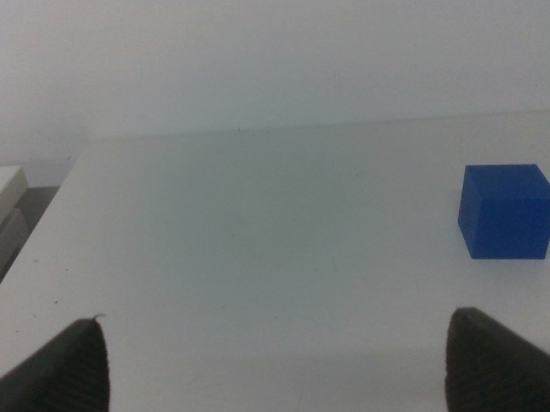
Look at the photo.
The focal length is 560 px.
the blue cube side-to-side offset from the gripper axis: right 16.8 cm
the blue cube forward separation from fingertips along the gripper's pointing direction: 25.9 cm
